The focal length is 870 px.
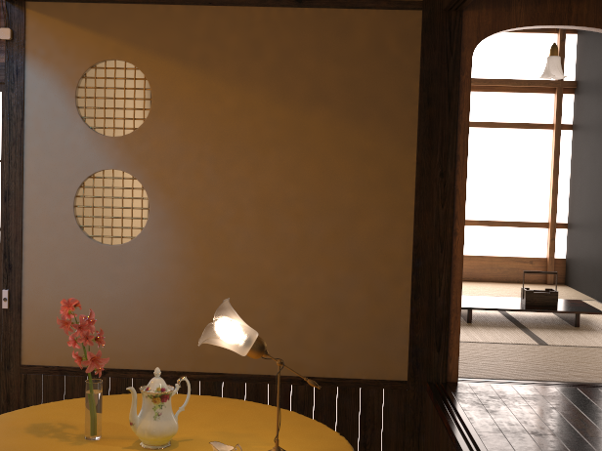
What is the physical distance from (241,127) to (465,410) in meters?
1.87

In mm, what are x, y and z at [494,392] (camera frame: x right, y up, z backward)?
(1008, -876, -4583)

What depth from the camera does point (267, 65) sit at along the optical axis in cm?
465

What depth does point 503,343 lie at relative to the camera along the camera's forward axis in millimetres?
5887

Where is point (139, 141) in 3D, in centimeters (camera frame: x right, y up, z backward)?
(-88, 46, -469)

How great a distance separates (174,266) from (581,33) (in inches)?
222

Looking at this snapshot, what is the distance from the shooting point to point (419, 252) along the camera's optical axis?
4.70 meters

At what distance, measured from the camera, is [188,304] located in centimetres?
475

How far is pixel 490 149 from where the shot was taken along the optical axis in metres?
13.1

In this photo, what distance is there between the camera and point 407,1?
4.61 meters

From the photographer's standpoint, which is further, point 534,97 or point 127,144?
point 534,97

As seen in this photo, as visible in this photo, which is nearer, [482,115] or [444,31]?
[444,31]

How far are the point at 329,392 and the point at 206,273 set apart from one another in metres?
0.94

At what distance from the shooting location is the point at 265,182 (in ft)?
15.4

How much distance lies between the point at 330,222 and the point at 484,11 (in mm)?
1385

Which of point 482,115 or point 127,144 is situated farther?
point 482,115

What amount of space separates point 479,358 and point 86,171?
262cm

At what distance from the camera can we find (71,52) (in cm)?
466

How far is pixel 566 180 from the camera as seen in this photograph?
1314 centimetres

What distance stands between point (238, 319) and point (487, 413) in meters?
3.13

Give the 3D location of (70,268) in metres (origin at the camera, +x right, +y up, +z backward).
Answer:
(-1.27, -0.24, -4.74)
